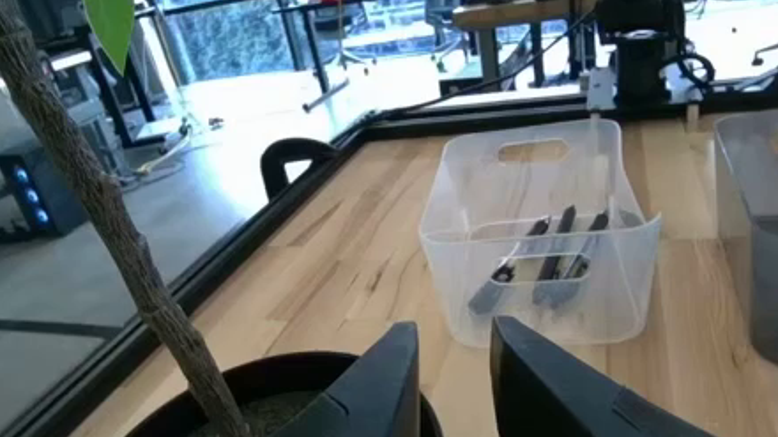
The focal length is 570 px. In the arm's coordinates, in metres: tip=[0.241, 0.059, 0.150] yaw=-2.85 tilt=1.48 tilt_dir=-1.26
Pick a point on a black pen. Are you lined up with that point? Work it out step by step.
Black pen: at (481, 303)
Where the gripper would land if it went straight down: below the image
Offset right in the image ~ 0.020 m
Offset up in the image ~ 0.214 m
Image right, in the arm's axes = (cos(yaw), sin(yaw)) = (cos(-2.85), sin(-2.85)) = (-0.958, -0.287)
Image up, in the arm's axes = (-sin(yaw), cos(yaw)) = (0.287, -0.958)
Move = offset right * image right + offset up * image up = 0.020 * (-0.958, -0.287) + 0.214 * (0.287, -0.958) = (0.042, -0.211) m
Target = tip + move = (0.241, 0.059) + (0.042, -0.211) = (0.283, -0.152) m
Length of the move = sqrt(0.042**2 + (-0.211)**2) = 0.215 m
Lined up (within 0.02 m)? 0.215 >= 0.02, so no
